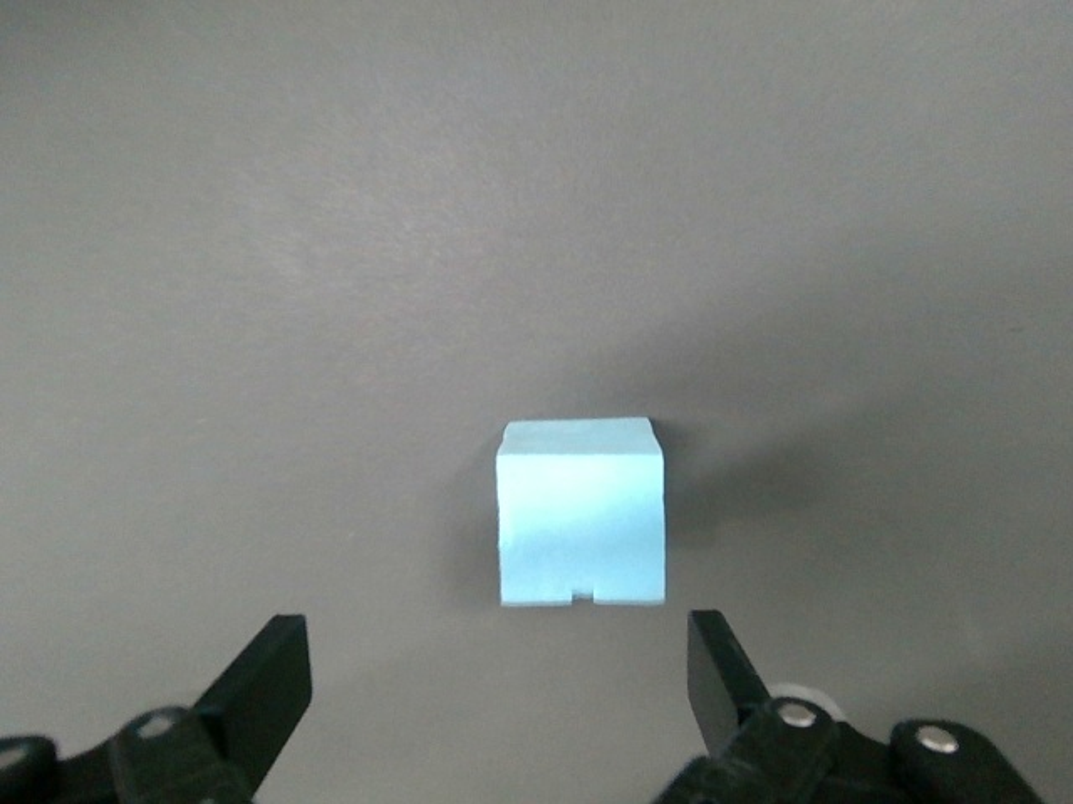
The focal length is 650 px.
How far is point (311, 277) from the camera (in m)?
0.279
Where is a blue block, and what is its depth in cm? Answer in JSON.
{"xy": [582, 513], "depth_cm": 22.6}
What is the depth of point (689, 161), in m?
0.263
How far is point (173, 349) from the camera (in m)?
0.288
